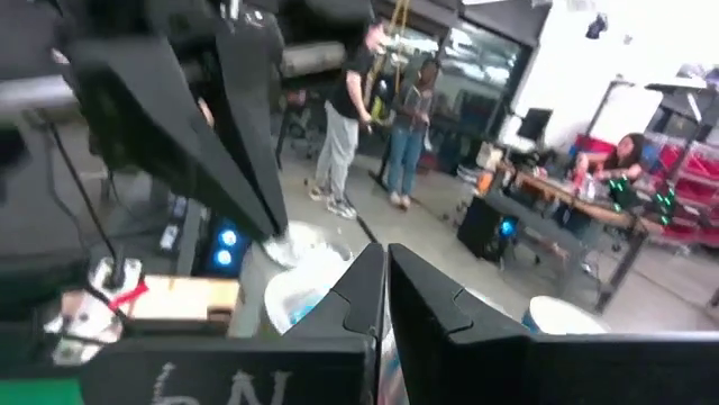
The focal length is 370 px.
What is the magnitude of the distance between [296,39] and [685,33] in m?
5.161

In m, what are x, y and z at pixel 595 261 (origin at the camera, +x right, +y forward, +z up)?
(2.088, 3.154, -0.548)

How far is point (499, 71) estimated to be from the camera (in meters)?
4.900

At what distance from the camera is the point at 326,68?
19.3cm

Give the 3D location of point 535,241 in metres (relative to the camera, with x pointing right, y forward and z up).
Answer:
(1.643, 3.341, -0.391)

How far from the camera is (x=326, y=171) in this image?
11.310 ft

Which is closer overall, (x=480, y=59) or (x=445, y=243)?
(x=445, y=243)

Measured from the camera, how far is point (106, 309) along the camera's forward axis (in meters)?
0.434

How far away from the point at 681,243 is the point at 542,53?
11.250 ft

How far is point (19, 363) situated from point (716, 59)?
5.321 meters

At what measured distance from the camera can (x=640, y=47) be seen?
3986 mm

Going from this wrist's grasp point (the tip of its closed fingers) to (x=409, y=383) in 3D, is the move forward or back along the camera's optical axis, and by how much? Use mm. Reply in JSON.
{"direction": "back", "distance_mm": 27}

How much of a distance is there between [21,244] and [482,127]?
5329 mm

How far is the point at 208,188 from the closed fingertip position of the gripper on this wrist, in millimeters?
70

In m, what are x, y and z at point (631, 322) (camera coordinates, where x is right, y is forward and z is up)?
(2.184, 2.859, -0.980)

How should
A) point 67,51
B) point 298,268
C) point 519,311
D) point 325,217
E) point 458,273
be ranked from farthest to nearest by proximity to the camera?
point 325,217 > point 458,273 > point 519,311 > point 298,268 > point 67,51

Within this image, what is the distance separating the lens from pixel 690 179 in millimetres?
3836

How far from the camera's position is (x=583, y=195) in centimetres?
280.7

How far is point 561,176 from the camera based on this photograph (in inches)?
124.25

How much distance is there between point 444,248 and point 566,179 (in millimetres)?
1224

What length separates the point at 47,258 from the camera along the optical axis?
1.097 ft

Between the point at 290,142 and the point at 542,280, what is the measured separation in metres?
2.916

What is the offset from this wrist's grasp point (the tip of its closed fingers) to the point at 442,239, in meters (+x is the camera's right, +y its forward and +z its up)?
(0.779, 3.276, -0.354)

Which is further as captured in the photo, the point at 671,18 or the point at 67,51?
the point at 671,18

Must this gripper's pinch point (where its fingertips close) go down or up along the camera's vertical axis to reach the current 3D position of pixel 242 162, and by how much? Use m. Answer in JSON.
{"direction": "up", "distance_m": 0.032}

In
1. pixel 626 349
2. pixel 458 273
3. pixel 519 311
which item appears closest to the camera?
pixel 626 349

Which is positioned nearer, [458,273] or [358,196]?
[458,273]
